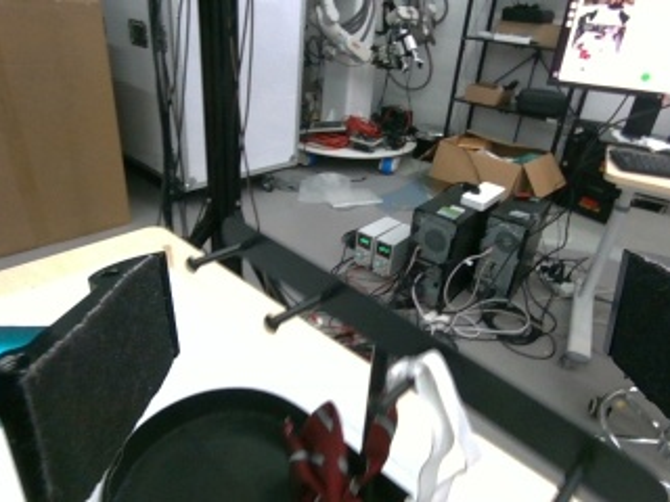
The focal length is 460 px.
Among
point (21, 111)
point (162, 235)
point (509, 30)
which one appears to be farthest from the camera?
point (509, 30)

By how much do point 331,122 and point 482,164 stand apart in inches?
41.66

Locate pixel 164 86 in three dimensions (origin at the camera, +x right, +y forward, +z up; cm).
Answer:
(-42.8, 114.2, 41.2)

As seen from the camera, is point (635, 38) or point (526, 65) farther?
point (526, 65)

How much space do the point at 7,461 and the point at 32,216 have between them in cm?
168.7

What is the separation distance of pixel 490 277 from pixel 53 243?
1.711 metres

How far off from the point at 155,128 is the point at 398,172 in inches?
58.40

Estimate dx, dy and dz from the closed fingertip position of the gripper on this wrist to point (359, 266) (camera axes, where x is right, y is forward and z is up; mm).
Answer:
(88, 1740, -57)

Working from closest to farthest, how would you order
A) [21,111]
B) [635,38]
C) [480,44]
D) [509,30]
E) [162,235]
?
[162,235], [635,38], [21,111], [509,30], [480,44]

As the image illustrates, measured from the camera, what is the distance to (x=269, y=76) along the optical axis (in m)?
2.249

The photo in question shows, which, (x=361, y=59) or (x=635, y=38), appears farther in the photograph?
(x=361, y=59)

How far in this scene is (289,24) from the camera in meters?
2.219

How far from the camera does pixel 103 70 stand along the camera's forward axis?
170.6 centimetres

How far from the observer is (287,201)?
7.818 feet

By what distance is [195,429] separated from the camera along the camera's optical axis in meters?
0.366

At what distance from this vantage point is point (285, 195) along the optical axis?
2.454 m

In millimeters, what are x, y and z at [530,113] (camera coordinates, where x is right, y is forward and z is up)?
(1115, 2568, 782)

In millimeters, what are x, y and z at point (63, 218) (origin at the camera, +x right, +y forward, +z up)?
(-1075, 1808, 129)

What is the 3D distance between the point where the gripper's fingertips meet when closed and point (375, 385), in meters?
0.154

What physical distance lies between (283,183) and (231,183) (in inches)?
48.27

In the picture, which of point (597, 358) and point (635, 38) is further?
point (597, 358)

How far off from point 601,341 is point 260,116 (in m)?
1.808

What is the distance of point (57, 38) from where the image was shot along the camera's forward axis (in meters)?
1.569

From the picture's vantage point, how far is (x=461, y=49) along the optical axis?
9.369ft

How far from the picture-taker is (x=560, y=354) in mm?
1493

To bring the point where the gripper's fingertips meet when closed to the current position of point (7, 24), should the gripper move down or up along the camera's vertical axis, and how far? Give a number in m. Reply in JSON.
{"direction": "up", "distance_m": 0.737}

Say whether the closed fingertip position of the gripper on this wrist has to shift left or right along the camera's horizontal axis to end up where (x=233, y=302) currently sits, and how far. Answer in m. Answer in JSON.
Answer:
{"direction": "left", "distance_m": 0.127}
